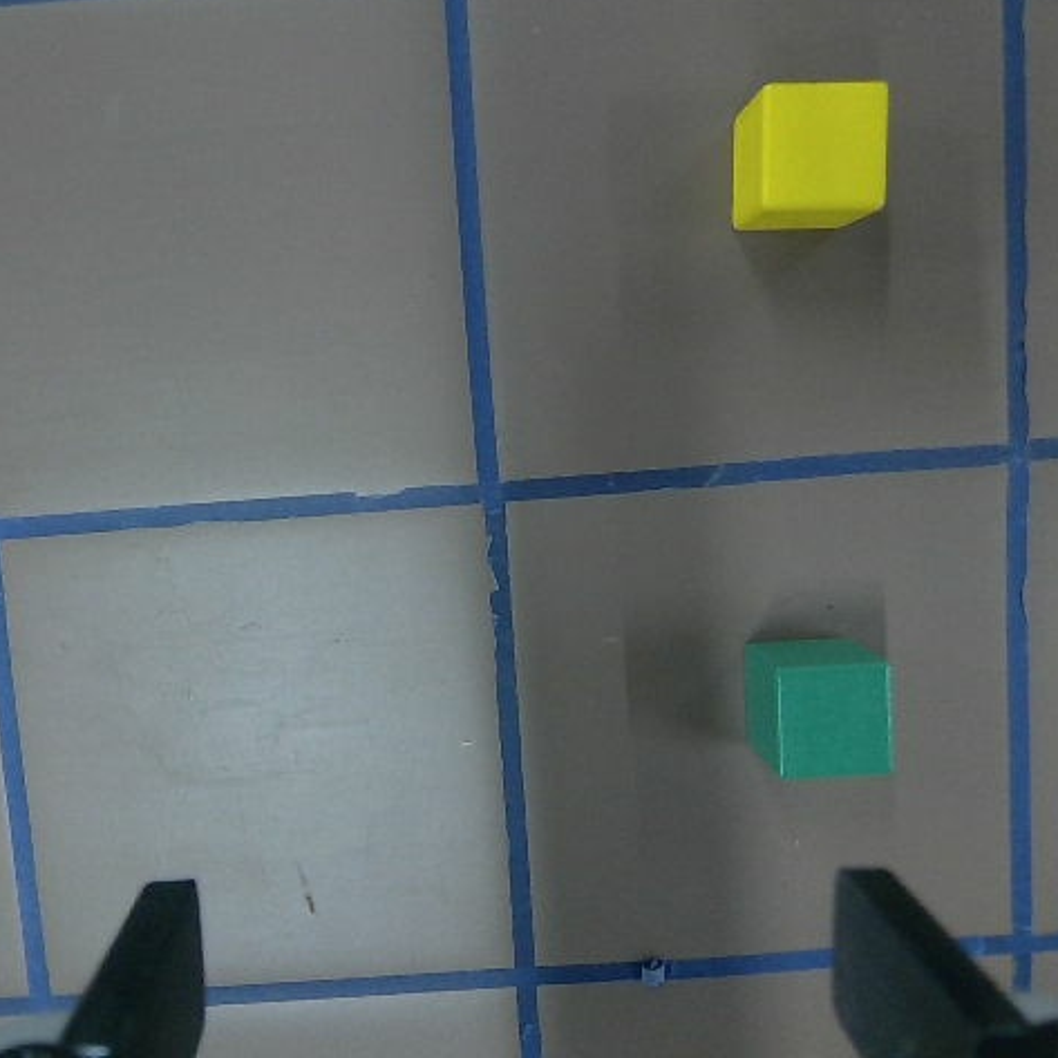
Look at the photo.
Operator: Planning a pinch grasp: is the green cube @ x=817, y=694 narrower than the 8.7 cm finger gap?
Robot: yes
